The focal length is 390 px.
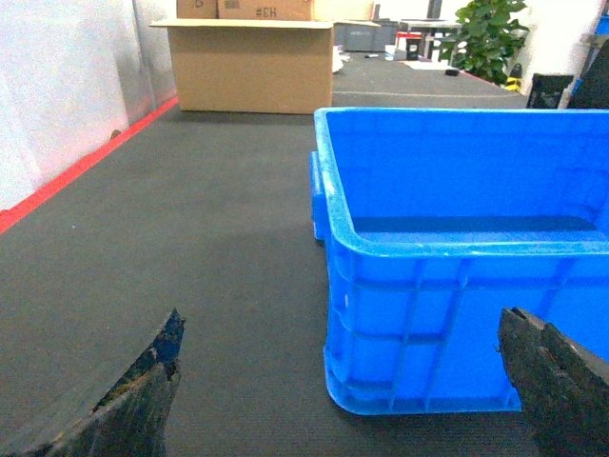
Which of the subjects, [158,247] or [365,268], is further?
[158,247]

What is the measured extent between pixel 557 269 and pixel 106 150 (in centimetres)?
91.2

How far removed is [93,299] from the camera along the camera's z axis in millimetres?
426

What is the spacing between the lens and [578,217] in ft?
1.86

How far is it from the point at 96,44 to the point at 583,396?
3.530 feet

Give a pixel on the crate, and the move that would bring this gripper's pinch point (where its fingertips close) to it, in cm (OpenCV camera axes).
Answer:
[428, 323], offset (6.8, 3.4, 15.5)

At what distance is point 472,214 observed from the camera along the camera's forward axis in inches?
22.34

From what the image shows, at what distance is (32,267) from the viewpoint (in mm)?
475

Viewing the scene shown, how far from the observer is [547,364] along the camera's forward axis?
0.265 ft

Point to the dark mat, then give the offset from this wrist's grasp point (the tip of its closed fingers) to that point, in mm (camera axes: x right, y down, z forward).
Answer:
(190, 247), offset (-175, -10, 422)

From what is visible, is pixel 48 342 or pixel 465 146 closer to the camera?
pixel 48 342

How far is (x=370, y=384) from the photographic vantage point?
29.1 centimetres

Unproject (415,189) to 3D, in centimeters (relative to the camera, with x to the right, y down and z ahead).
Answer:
(14.4, -6.8, 54.4)

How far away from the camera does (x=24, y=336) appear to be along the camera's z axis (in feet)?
1.24

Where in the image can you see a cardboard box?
(252, 61)

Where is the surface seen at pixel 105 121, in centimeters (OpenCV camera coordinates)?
(-49.5, -27.8, 90.9)

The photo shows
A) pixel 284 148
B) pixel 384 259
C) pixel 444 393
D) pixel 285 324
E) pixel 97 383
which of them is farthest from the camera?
pixel 284 148

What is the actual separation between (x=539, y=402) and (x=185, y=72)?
1.19 metres

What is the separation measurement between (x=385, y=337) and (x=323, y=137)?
0.21 metres

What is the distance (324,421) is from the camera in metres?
0.31
